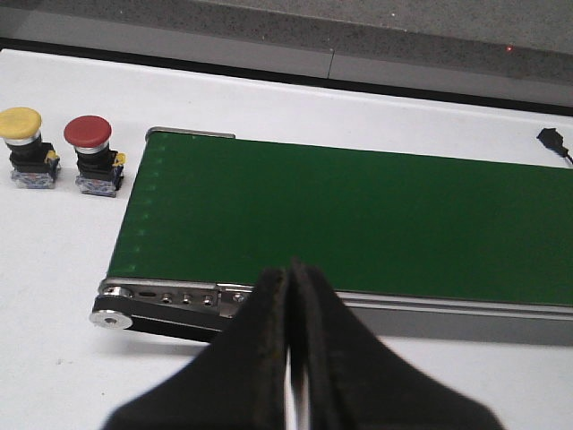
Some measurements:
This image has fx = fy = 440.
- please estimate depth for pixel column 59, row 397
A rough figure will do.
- 0.31 m
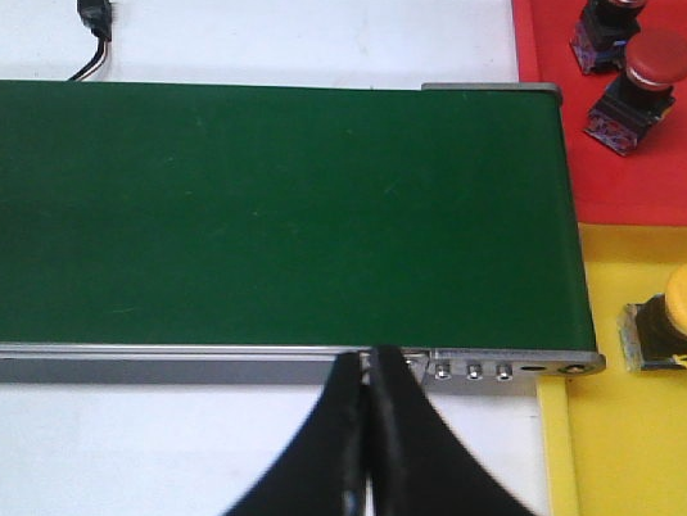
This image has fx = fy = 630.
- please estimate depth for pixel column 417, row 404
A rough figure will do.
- 0.09 m
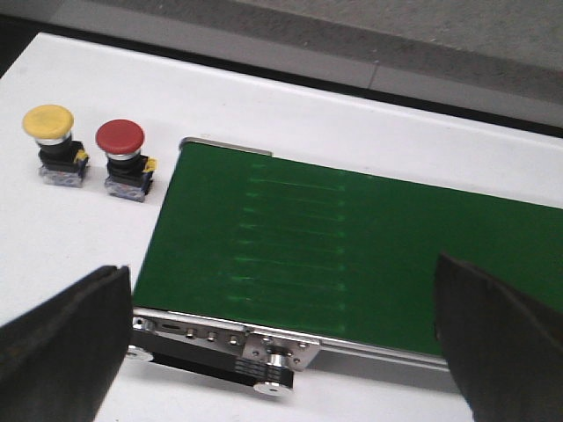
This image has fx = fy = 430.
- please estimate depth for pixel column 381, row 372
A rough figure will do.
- 0.35 m
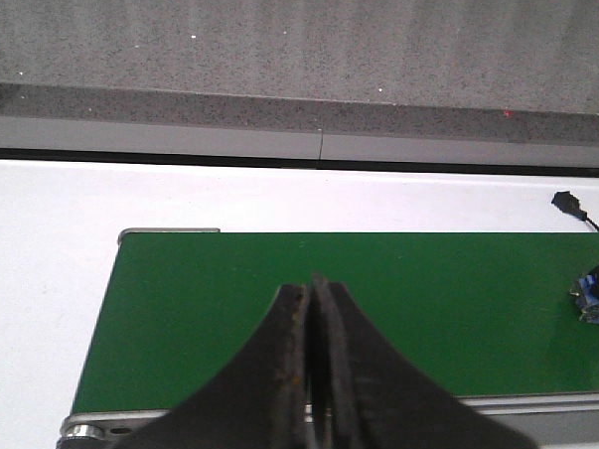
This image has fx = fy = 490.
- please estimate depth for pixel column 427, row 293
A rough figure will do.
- 0.37 m
